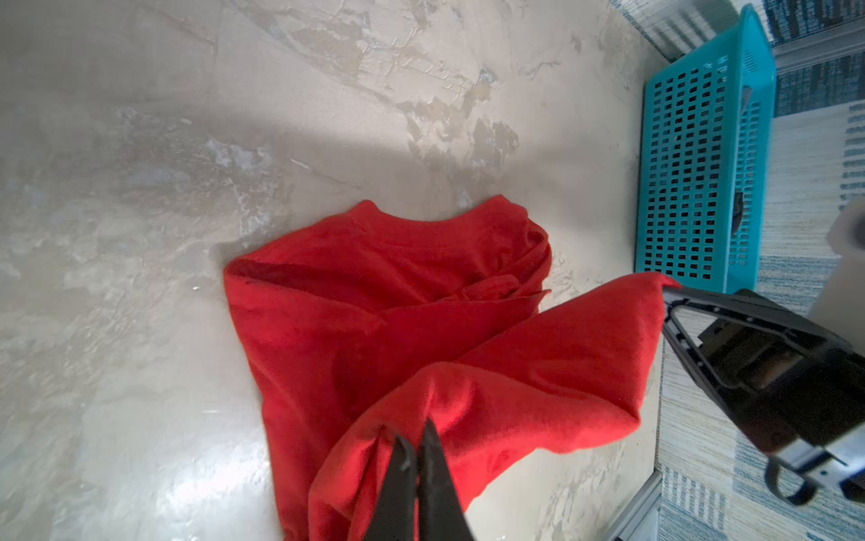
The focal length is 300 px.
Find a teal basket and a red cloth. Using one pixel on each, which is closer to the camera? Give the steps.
Teal basket: at (710, 98), depth ≈ 37.0 cm
Red cloth: at (392, 329), depth ≈ 19.7 cm
Depths: 19.7 < 37.0
Closer: red cloth
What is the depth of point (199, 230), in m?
0.149
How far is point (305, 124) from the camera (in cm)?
17.4
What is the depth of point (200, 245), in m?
0.150
